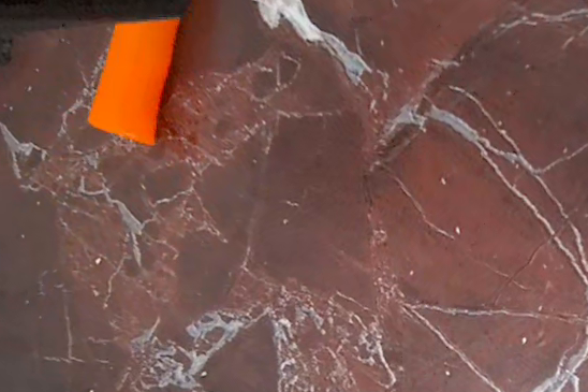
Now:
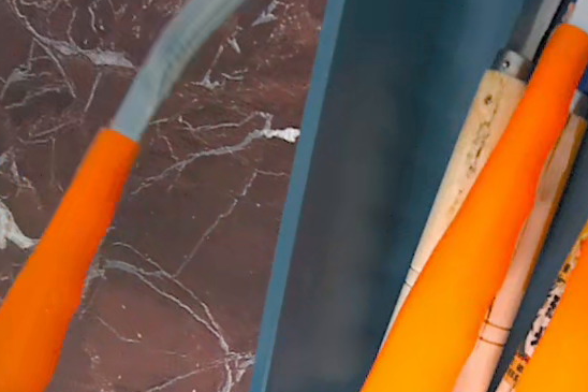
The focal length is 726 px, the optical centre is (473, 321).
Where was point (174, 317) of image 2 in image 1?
[522, 228]
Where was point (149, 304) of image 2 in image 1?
[487, 194]
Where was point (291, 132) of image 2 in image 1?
out of view
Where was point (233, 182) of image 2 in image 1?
out of view
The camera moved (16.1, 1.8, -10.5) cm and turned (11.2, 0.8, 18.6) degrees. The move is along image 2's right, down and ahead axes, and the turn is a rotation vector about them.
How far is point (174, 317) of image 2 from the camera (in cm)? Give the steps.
Same point in image 1: (522, 228)
Lens distortion: small, but non-square pixels can throw off triangulation
Depth by eye ≈ 36.3 cm
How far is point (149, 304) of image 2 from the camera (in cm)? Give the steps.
Same point in image 1: (487, 194)
Lens distortion: small, but non-square pixels can throw off triangulation
Depth by eye ≈ 37.0 cm
